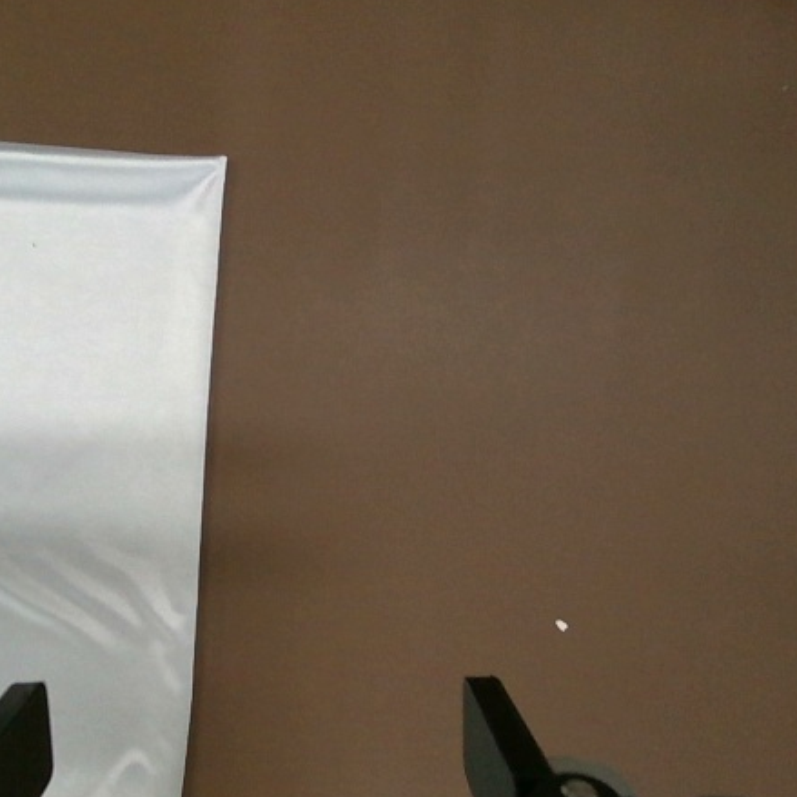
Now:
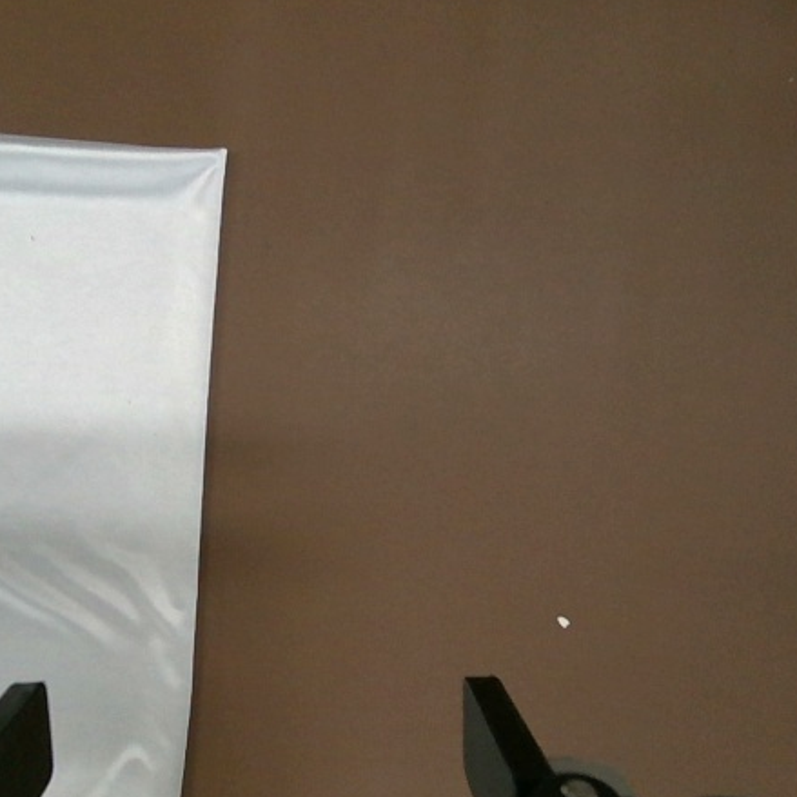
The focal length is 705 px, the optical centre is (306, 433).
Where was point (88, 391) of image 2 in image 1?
[89, 396]
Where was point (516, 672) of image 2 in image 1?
[516, 673]
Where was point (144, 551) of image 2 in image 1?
[145, 555]
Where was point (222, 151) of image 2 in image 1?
[222, 159]
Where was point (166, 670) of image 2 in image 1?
[166, 674]
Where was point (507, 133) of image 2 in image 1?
[504, 140]
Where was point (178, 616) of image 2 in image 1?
[179, 620]
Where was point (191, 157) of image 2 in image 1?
[191, 164]
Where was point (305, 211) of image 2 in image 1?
[305, 218]
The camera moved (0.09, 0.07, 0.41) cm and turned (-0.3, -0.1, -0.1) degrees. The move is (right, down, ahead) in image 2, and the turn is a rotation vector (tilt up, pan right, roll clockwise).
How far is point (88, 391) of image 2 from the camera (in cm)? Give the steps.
In image 1: (89, 396)
Lens distortion: small
Corrected for the turn = (89, 396) rotated by (0.3, 0.1, 0.1) degrees = (90, 392)
Shift in x = 90 - 88 = 2 px, too small to triangulate
Depth ≈ 53.9 cm
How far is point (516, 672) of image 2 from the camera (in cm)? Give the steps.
In image 1: (516, 673)
Lens distortion: small
Corrected for the turn = (516, 673) rotated by (0.3, 0.1, 0.1) degrees = (517, 669)
Shift in y = 669 - 672 = -3 px, too small to triangulate
Depth ≈ 58.1 cm
